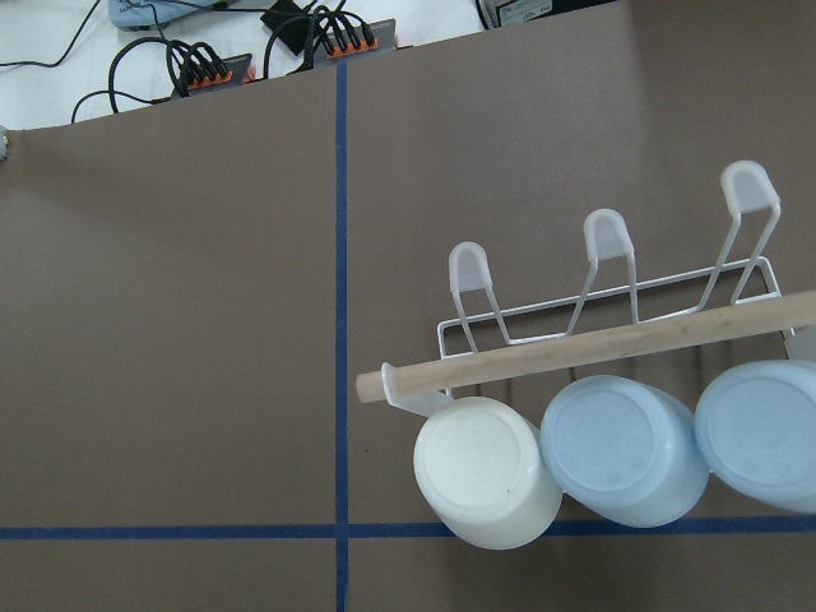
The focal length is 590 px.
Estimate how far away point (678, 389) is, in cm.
39.3
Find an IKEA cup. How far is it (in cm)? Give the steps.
Pixel: (755, 426)
Edge pixels: (755, 362), (755, 497)
Size in pixels = 497 - 362 = 135 px
Physical size ≈ 5.4 cm
Depth = focal length · physical size / size in pixels = 590 · 5.4 / 135 = 23.6 cm
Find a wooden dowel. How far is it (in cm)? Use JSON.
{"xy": [788, 311], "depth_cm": 22.9}
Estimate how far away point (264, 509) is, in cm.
45.4
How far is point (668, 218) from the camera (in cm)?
42.4
